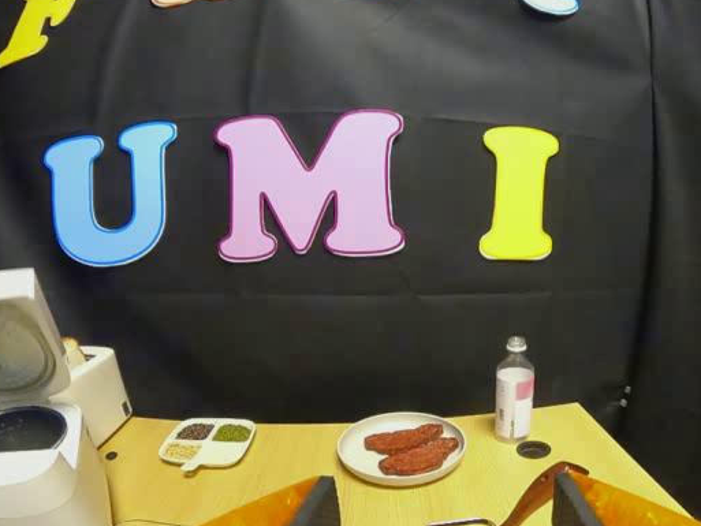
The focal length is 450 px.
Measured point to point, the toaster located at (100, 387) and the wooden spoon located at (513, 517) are 73 centimetres apart.
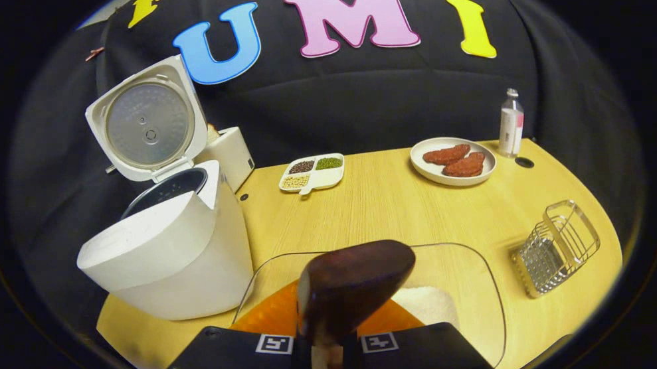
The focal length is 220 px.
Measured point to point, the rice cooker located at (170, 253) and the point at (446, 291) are 30 centimetres apart.
